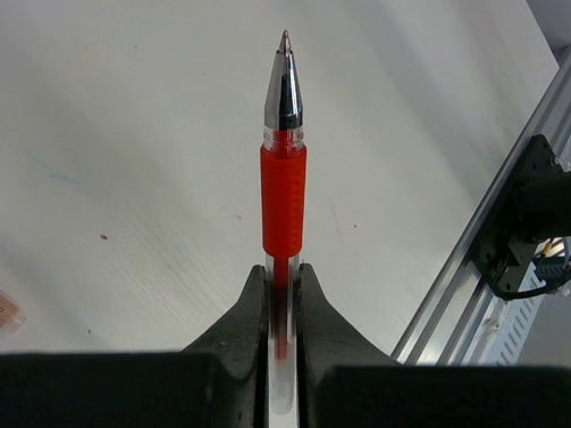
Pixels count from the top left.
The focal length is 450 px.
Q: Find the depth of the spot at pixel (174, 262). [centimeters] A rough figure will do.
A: Roughly 26 cm.
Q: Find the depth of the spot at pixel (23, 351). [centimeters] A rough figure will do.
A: Roughly 22 cm.
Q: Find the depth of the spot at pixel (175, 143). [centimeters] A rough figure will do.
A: Roughly 27 cm.
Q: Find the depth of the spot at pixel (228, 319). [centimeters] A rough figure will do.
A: Roughly 10 cm.
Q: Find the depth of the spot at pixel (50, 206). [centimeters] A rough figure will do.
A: Roughly 22 cm.
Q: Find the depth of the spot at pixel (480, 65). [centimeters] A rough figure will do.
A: Roughly 47 cm.
